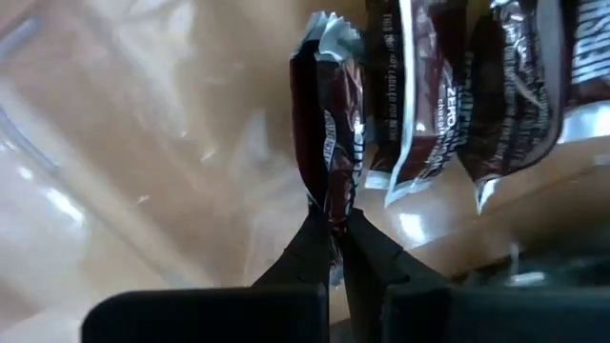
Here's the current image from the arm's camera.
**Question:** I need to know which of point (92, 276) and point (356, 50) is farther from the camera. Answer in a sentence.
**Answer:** That's point (92, 276).

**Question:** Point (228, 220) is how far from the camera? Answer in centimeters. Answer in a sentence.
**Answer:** I'd estimate 13.1 cm.

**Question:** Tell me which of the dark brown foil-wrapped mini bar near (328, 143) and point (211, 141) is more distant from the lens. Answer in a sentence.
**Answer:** Point (211, 141) is the farther one.

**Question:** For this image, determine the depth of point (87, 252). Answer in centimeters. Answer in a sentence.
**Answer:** I'd say 13.9 cm.

